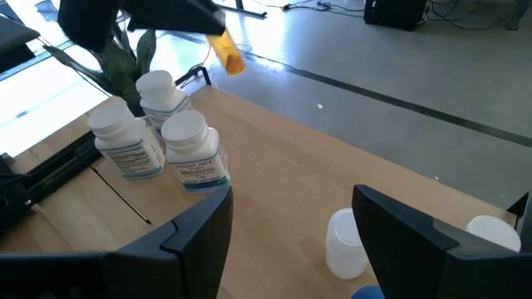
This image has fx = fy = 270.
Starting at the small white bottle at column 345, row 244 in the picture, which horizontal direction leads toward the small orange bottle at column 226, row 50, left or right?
left
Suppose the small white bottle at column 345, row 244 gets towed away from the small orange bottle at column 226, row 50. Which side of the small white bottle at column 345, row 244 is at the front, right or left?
right
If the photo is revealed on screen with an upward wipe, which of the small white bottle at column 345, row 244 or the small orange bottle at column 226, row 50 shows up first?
the small white bottle
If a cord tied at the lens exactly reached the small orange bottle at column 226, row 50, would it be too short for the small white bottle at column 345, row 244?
no
